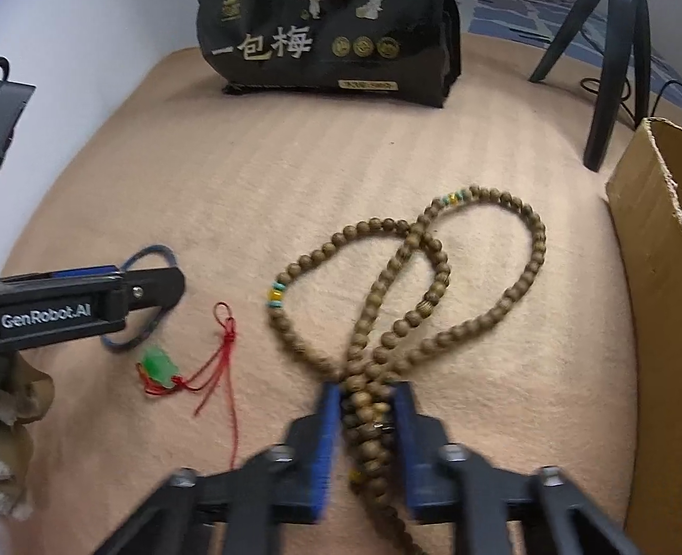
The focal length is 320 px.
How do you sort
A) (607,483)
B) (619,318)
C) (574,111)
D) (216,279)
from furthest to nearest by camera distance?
1. (574,111)
2. (216,279)
3. (619,318)
4. (607,483)

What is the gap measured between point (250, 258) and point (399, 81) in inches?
6.50

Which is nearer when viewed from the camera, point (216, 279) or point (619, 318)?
point (619, 318)

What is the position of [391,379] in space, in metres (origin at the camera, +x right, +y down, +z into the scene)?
(0.019, 0.038, 0.117)

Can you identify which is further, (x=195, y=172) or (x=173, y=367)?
(x=195, y=172)

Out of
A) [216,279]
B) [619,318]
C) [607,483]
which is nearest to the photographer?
[607,483]

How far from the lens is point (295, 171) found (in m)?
0.19

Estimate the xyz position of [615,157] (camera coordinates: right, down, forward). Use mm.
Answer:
(202, -99, 166)

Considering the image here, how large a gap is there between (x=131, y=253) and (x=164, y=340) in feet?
0.27

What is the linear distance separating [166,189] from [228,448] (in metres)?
0.19

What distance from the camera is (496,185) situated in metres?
0.16

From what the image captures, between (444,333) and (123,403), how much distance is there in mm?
166

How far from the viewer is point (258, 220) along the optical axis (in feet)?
0.58

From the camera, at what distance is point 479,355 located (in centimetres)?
11.8

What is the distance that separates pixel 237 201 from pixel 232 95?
17.1 centimetres

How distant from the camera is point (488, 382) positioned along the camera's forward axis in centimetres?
11.2

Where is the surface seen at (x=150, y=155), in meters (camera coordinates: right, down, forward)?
(-0.181, -0.118, 0.253)

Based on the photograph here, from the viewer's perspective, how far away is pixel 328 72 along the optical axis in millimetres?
221

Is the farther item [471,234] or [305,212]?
[305,212]

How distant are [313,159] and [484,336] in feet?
0.47

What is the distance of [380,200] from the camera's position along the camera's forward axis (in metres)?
0.17

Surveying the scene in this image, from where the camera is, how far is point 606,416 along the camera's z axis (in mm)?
91

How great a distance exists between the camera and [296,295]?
0.15 m
